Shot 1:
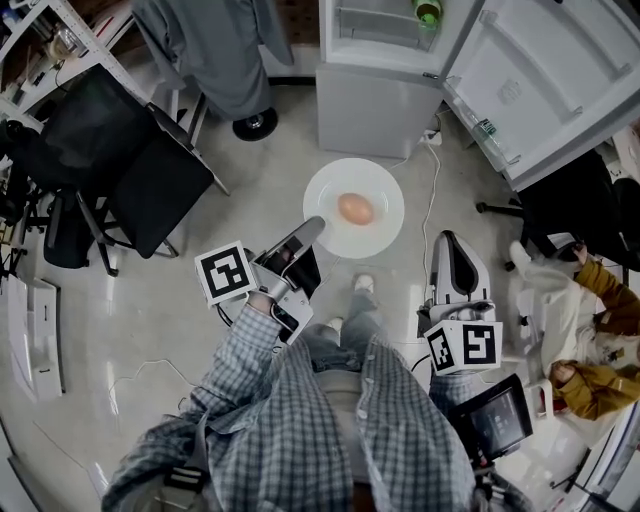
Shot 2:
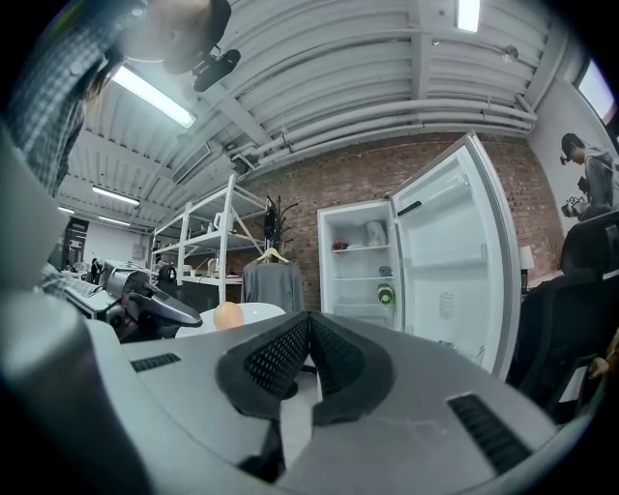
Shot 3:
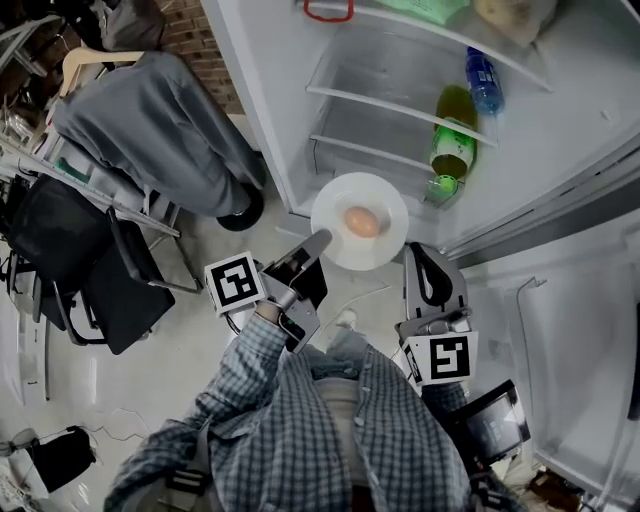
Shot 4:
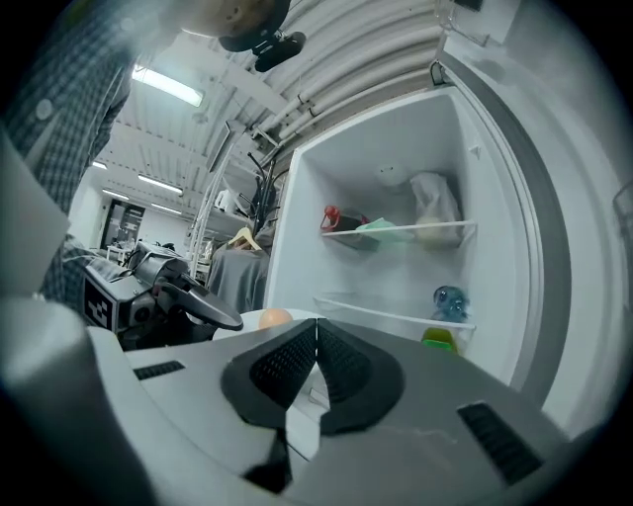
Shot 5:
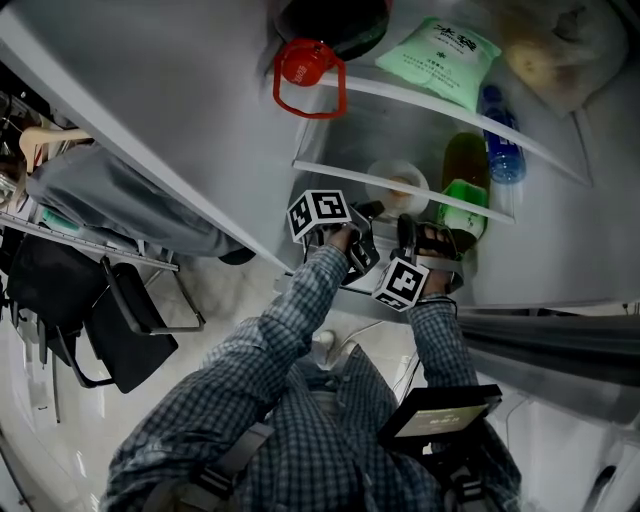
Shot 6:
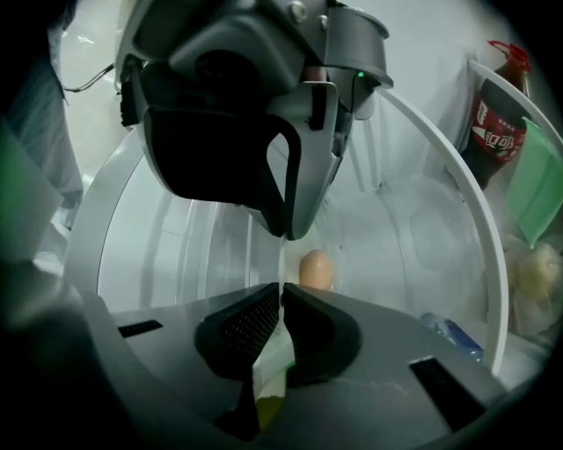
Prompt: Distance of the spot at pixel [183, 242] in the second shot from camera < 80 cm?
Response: No.

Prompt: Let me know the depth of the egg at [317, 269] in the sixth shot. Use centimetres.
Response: 17 cm.

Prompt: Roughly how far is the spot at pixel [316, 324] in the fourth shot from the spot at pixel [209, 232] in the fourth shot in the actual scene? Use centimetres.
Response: 209 cm.

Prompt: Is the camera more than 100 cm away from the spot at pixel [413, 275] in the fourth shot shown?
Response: No.

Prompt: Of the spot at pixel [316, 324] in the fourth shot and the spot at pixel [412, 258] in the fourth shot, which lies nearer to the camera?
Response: The spot at pixel [316, 324] in the fourth shot.

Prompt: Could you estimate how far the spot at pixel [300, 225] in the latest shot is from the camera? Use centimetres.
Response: 11 cm.

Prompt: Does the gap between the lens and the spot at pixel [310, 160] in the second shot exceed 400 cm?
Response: No.

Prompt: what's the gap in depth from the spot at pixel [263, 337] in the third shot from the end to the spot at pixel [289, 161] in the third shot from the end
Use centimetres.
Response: 157 cm.

